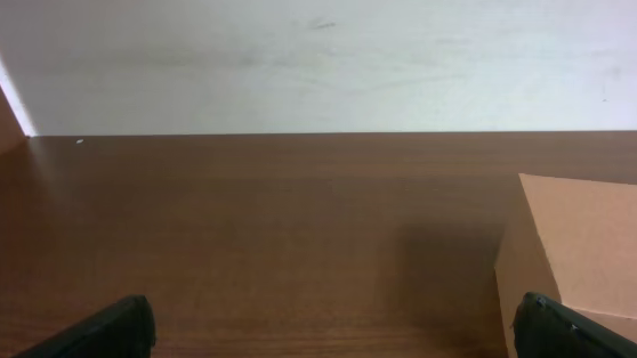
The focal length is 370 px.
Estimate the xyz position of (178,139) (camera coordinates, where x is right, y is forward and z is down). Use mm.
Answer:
(-236, 641, -67)

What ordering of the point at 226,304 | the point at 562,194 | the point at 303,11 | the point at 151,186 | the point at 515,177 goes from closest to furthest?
1. the point at 562,194
2. the point at 226,304
3. the point at 515,177
4. the point at 151,186
5. the point at 303,11

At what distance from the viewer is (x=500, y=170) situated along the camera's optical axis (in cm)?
49.2

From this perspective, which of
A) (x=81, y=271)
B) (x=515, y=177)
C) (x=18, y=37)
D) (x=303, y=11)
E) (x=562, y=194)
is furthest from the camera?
(x=18, y=37)

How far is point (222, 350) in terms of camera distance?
281mm

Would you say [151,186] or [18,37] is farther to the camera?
[18,37]

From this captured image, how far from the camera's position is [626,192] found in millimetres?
256

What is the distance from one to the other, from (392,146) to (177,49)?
1.205 feet

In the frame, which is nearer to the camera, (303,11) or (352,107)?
(303,11)

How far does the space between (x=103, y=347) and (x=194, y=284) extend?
280mm

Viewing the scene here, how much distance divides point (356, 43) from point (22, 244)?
1.611ft

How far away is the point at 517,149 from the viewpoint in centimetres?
54.1

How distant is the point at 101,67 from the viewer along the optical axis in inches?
24.12

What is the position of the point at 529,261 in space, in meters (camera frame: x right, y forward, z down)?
(0.139, 0.235, 0.054)

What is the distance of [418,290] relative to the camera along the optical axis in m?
0.318

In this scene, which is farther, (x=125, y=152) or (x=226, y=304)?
(x=125, y=152)

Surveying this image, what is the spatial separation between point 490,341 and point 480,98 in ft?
1.402

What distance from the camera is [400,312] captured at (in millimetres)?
299

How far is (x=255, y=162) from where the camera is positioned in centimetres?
55.2

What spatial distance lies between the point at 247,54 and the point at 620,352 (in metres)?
0.591

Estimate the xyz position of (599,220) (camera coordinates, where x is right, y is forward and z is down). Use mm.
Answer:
(183, 229, 27)

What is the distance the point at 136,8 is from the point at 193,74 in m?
0.119

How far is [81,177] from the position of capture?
54.3 centimetres
